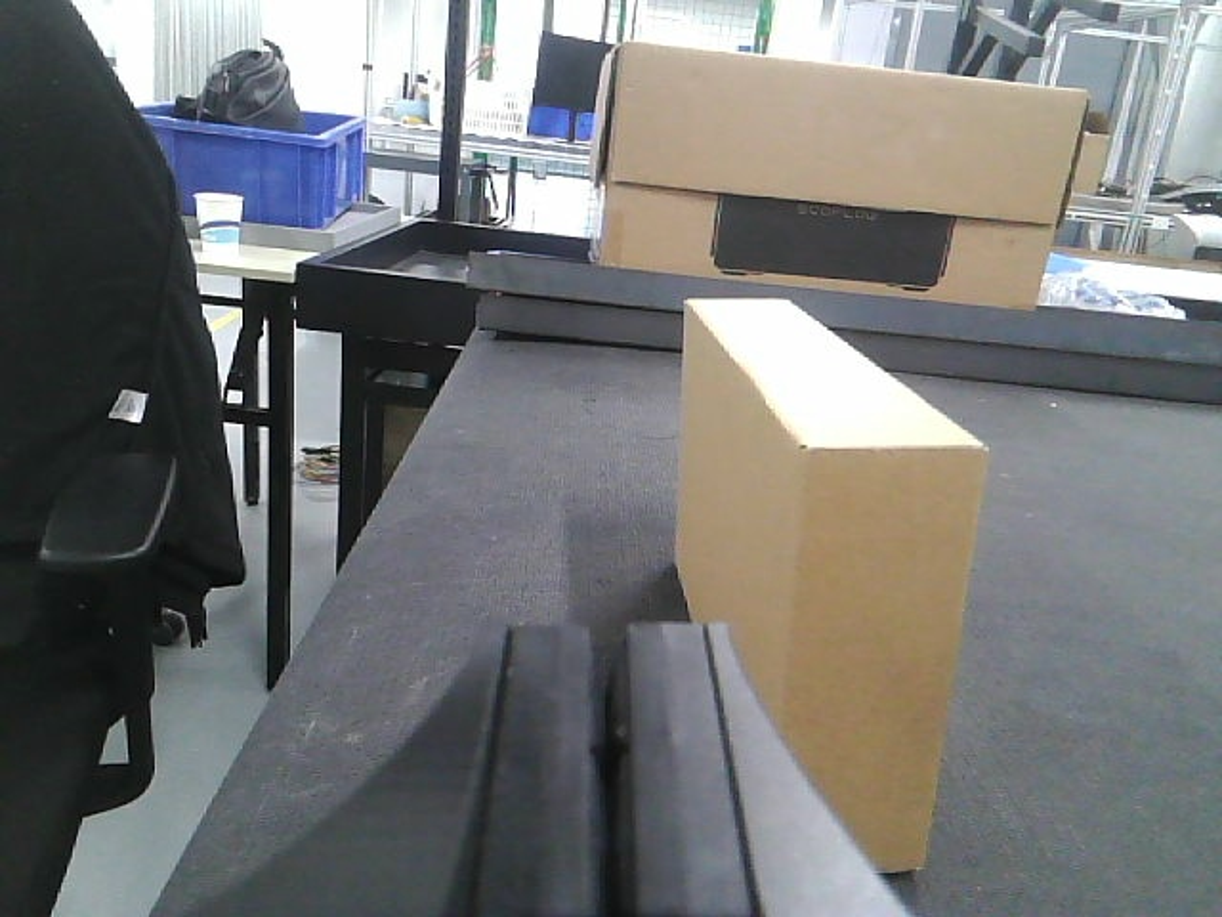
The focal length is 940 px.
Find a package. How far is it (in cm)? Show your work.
Position in the image: (837, 176)
Edge pixels: (592, 151), (1063, 200)
Size in the image = √((1063 − 592)² + (200 − 151)²) = 474 px
Actual size ≈ 47.9 cm
Depth = focal length × actual size / size in the image = 940 × 47.9 / 474 = 95.0 cm
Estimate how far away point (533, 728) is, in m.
0.089
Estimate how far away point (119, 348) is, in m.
0.920
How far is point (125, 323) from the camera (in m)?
0.921
